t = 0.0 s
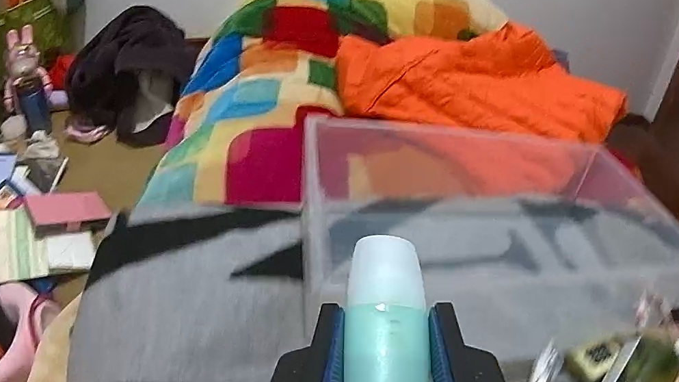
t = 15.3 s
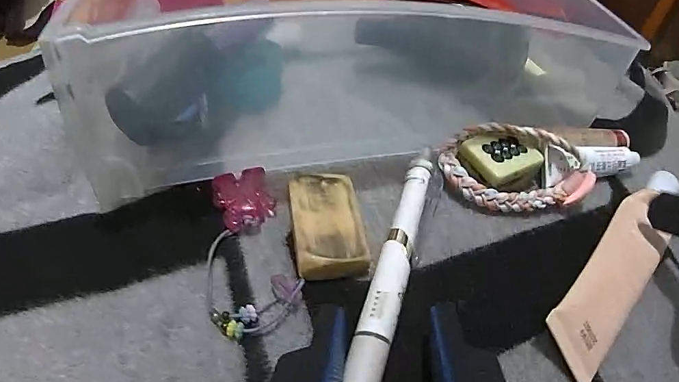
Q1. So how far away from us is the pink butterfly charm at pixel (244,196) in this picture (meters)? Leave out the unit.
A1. 0.148

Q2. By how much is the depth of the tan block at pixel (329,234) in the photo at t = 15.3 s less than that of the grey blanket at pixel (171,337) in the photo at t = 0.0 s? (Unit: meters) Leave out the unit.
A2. 0.063

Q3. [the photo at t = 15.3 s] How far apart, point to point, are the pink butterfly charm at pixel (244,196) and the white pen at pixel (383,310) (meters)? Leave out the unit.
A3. 0.067

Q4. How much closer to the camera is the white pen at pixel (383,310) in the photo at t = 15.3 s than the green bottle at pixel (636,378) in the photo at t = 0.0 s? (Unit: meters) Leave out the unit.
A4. 0.058

